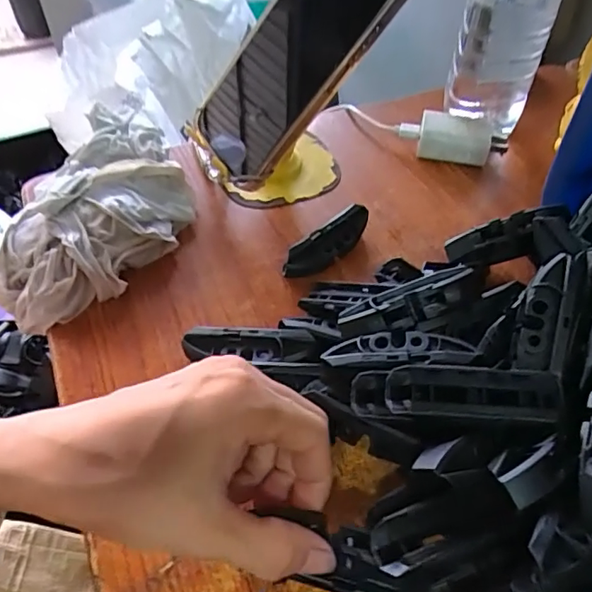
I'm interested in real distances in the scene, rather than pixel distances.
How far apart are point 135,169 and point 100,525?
0.247 m

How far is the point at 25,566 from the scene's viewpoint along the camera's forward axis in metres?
0.396

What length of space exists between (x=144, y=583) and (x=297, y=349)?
0.126 meters

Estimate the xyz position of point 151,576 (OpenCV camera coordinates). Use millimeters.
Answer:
(-62, 120, 232)

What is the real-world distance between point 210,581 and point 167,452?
8.5 cm

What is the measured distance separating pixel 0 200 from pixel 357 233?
0.802 m

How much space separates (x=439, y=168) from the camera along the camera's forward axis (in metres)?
0.428

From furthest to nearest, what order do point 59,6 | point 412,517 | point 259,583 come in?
point 59,6 → point 259,583 → point 412,517

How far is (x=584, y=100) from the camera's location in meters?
0.298

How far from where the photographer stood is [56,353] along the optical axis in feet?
1.016

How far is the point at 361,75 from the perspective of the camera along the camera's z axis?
47.67 inches

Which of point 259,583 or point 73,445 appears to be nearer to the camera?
point 73,445

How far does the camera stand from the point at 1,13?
192.2 cm

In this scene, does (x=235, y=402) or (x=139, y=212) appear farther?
(x=139, y=212)

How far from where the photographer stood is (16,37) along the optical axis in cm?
187.5

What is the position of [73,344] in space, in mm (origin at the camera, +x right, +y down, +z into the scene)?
(-127, 28, 313)

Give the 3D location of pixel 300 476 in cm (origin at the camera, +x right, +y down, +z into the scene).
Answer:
(0.2, 7.2, 21.7)

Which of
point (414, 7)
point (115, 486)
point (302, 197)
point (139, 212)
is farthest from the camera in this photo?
point (414, 7)

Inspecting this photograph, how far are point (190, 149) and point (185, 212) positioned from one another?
3.25 inches

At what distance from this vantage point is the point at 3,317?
71.1cm

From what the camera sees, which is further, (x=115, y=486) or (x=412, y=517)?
(x=412, y=517)

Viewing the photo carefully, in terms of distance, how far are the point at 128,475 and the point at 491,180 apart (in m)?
0.361

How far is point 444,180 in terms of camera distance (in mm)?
420
